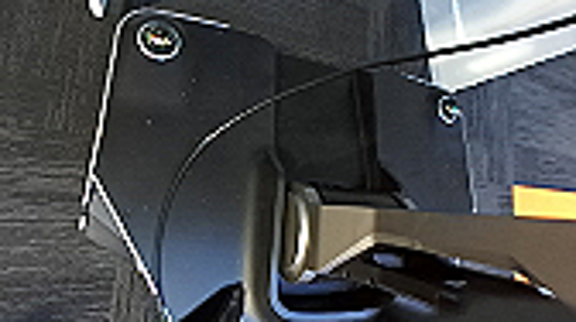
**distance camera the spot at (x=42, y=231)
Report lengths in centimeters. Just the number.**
57.6

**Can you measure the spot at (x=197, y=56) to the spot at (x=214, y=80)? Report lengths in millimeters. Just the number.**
41

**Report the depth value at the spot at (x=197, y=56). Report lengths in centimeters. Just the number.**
43.6

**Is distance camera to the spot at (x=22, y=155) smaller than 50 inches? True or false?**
true

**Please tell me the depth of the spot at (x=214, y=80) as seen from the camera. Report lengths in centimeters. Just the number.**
43.9

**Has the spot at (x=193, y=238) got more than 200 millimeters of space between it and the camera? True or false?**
true

